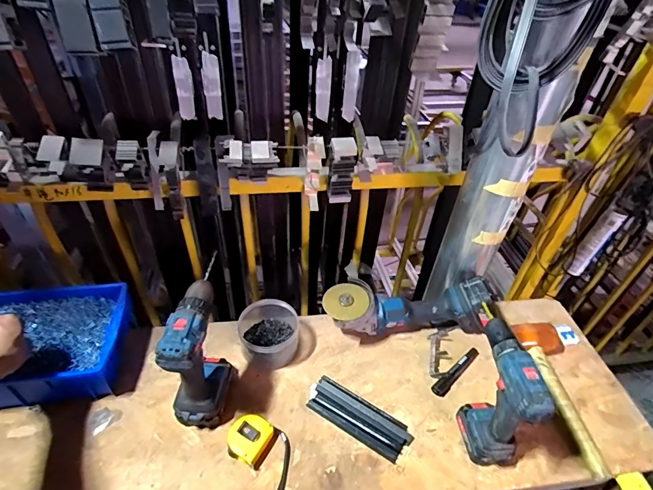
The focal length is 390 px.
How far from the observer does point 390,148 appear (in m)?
0.777

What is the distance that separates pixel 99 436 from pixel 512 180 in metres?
0.835

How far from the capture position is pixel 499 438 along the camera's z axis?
60.9cm

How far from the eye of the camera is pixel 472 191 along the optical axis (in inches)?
29.01

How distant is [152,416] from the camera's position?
68.0 centimetres

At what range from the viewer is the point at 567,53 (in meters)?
0.488

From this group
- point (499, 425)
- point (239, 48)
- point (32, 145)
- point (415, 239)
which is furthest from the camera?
point (415, 239)

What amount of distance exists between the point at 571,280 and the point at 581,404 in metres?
0.614

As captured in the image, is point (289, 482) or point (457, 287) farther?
point (457, 287)

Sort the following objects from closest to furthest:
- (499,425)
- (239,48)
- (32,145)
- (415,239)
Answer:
(499,425) → (32,145) → (239,48) → (415,239)

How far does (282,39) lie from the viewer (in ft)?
2.699

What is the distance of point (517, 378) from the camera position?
1.769ft

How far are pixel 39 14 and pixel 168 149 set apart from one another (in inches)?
9.67

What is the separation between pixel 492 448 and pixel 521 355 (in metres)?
0.180

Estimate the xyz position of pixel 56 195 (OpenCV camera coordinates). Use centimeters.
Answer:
(-54.4, -10.1, 79.6)

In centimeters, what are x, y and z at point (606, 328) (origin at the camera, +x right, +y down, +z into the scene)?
(116.9, 34.8, 160.5)

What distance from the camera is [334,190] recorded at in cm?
84.0

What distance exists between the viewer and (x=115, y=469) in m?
0.625

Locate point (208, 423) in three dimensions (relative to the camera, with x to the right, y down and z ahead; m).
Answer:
(-0.197, 0.300, 0.660)

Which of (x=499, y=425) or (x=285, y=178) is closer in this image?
(x=499, y=425)

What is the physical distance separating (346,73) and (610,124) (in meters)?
0.630

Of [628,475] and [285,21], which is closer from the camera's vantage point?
[628,475]

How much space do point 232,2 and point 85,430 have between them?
2.628 ft
